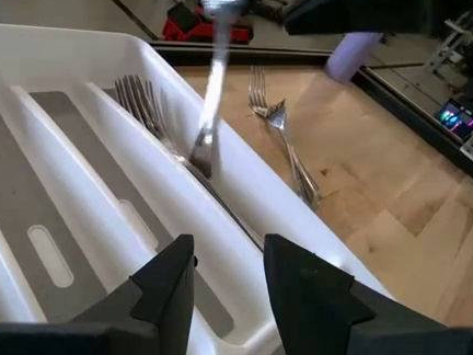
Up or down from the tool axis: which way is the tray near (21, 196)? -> down
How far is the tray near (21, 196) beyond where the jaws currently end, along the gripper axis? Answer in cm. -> 11.0
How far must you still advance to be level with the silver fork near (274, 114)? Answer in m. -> 0.355
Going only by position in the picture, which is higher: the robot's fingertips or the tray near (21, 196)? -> the tray near (21, 196)
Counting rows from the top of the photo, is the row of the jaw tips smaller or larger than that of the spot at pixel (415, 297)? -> smaller
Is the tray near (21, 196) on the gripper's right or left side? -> left
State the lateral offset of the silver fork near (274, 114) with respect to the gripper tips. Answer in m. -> 0.085 to the right
